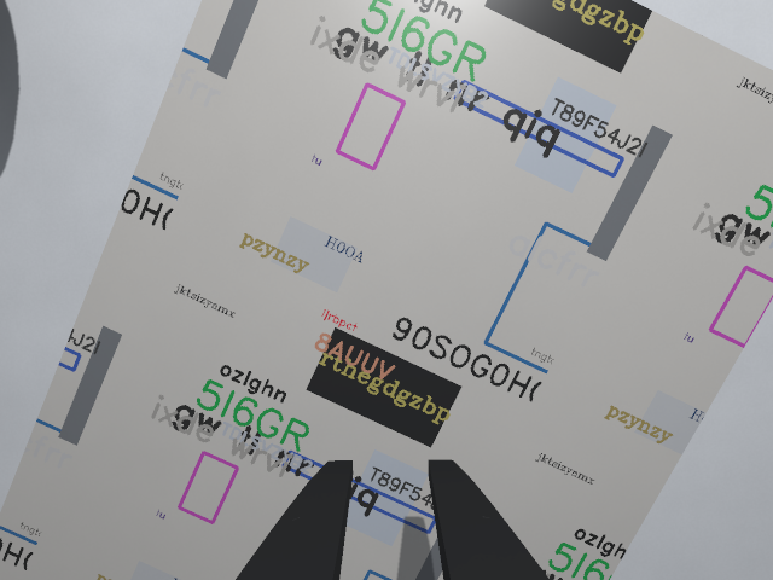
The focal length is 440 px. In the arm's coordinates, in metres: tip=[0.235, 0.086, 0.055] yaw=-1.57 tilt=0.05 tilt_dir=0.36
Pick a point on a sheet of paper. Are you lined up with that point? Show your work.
Sheet of paper: at (406, 286)
Going straight down, the gripper lands at: (392, 411)
Error right in the image ≈ 0.005 m
Error up in the image ≈ 0.044 m
Image right, in the arm's axes = (cos(yaw), sin(yaw)) = (cos(-1.57), sin(-1.57)) = (0.001, -1.000)
Image up, in the arm's axes = (-sin(yaw), cos(yaw)) = (1.000, 0.001)
Move = error right × image right + error up × image up = 0.005 × (0.001, -1.000) + 0.044 × (1.000, 0.001) = (0.044, -0.005) m
Goal = tip + move = (0.235, 0.086) + (0.044, -0.005) = (0.279, 0.081) m
Length of the move = √(0.044² + (-0.005)²) = 0.044 m
Lined up (within 0.02 m)? 0.044 ≥ 0.02, so no
